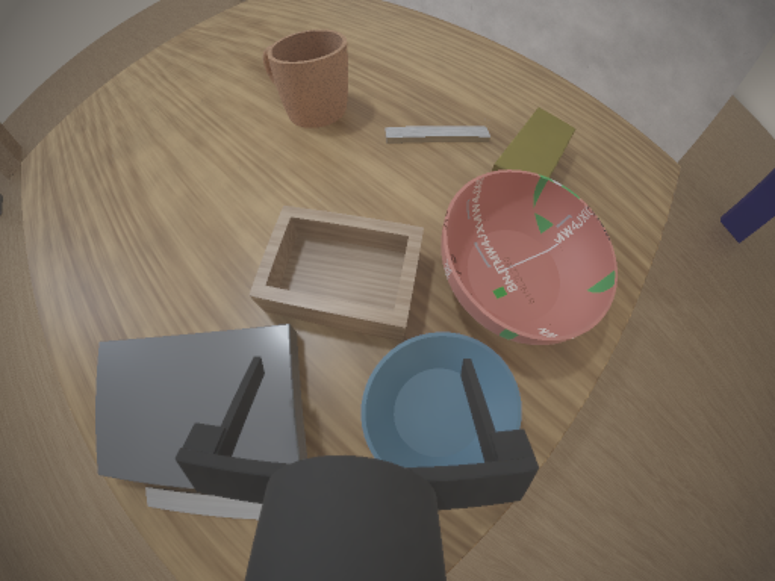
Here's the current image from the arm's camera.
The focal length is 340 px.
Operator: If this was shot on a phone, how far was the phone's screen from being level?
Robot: 22 deg.
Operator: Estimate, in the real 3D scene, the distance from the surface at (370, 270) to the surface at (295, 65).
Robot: 18 centimeters.
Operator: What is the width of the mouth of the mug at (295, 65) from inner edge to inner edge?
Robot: 6 centimeters.
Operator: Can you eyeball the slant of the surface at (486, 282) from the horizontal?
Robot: 0 deg.
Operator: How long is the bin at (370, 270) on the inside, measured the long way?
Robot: 8 centimeters.
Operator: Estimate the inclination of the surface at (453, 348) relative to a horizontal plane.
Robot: 48 deg.
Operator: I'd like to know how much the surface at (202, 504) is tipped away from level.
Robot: 0 deg.
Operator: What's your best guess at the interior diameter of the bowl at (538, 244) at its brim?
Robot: 12 centimeters.
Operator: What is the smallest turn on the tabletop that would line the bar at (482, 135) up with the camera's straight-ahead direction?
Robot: 82 deg.
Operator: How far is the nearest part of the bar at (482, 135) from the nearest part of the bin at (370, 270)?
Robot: 11 centimeters.
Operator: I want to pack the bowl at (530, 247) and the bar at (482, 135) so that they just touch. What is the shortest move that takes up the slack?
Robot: 9 centimeters.
